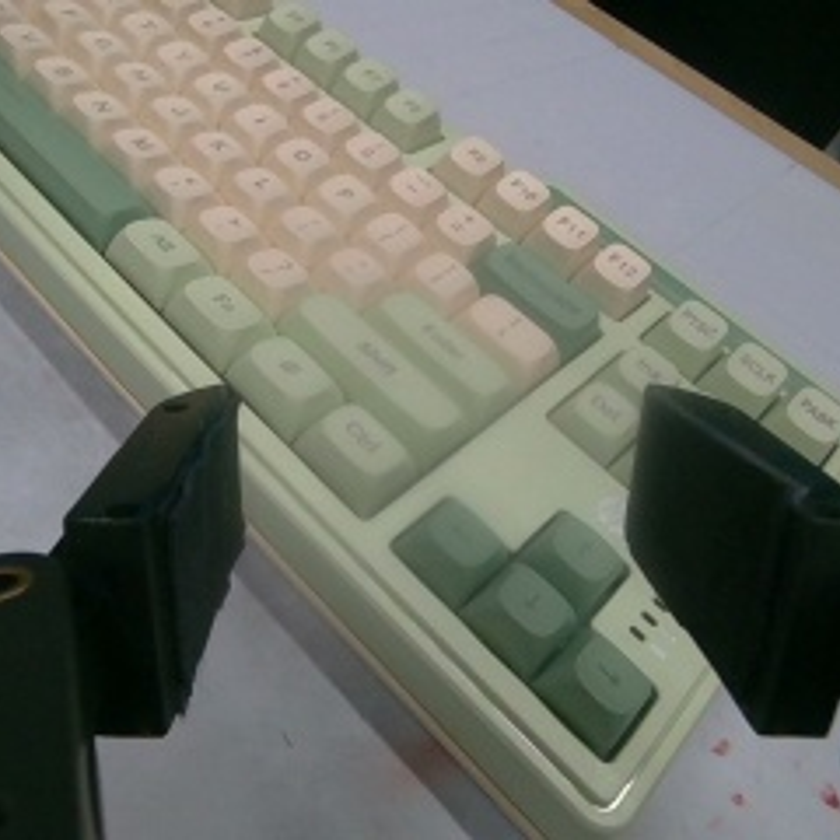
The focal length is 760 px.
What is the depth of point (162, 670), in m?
0.08
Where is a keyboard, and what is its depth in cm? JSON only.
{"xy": [271, 236], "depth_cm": 20.1}
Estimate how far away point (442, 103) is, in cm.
33.5
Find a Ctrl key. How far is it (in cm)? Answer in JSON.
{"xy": [355, 453], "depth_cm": 16.0}
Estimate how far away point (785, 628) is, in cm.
7.4
